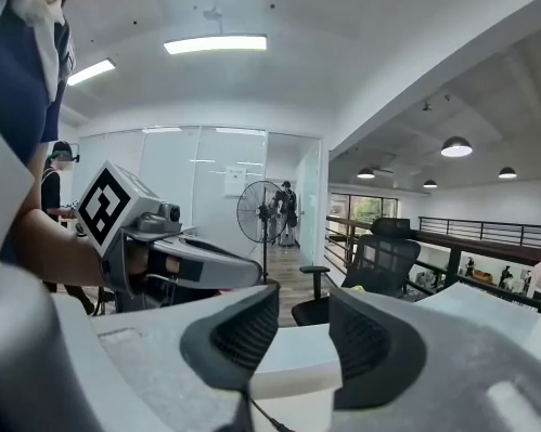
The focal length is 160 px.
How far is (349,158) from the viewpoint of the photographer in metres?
4.712

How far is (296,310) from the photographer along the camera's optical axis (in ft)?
3.254

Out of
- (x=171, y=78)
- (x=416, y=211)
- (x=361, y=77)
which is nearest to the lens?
(x=361, y=77)

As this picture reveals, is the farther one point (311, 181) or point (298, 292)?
point (311, 181)

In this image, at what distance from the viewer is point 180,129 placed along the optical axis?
8.458 ft

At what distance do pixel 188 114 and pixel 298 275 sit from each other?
3.450 metres

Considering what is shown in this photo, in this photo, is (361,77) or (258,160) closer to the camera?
(361,77)

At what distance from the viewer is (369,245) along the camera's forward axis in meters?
1.190

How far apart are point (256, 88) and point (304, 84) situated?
888 millimetres

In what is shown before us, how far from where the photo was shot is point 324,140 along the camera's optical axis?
2.573m

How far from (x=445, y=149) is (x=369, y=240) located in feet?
7.438

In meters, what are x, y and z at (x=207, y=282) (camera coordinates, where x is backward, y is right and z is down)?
(-0.144, -0.058, 0.059)

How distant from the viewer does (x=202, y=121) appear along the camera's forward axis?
8.389ft

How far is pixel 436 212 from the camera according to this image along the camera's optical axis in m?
3.922

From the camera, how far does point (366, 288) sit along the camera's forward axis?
103.0 centimetres

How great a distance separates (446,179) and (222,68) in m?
6.919

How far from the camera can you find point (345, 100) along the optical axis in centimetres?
205.4

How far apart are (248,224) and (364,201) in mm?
4984

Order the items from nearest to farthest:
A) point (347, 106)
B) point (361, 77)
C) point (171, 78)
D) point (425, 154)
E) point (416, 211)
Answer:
point (361, 77) → point (347, 106) → point (171, 78) → point (425, 154) → point (416, 211)

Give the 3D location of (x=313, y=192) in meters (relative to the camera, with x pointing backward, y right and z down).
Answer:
(-2.890, 0.785, -0.436)

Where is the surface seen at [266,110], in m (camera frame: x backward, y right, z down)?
(-2.544, -0.129, -1.802)

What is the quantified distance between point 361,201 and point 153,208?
253.50 inches

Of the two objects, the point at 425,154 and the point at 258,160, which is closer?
the point at 258,160
